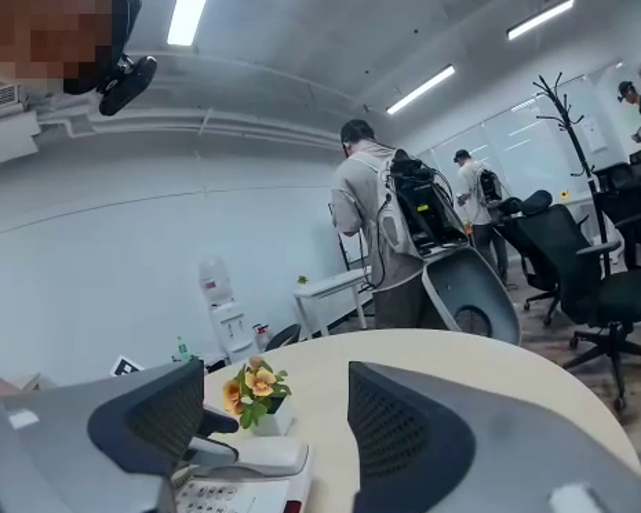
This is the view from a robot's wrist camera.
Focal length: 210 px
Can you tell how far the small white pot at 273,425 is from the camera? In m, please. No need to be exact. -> about 0.3m
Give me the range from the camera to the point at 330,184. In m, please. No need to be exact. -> about 3.6m
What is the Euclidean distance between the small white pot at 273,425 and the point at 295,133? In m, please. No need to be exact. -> about 3.1m
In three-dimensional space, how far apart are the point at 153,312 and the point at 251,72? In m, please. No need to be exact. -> about 3.2m
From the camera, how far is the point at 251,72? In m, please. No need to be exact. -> about 2.2m
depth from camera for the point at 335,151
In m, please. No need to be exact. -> about 3.9m
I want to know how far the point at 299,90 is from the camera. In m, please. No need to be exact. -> about 2.8m
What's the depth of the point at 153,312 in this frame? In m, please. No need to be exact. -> about 1.5m
